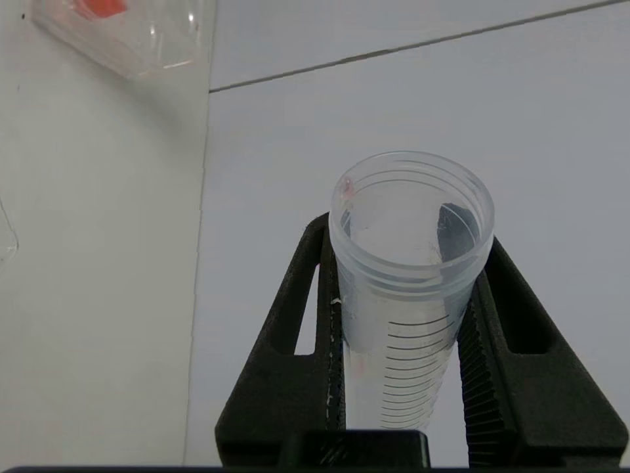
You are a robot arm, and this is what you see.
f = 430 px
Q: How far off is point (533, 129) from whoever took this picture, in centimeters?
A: 31.5 cm or so.
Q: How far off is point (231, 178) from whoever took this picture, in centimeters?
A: 43.0 cm or so.
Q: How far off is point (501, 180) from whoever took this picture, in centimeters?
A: 31.8 cm or so.
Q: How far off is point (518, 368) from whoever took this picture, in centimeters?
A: 10.0 cm or so.
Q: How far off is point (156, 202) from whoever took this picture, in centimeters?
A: 38.9 cm or so.
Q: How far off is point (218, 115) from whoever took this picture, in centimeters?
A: 45.5 cm or so.
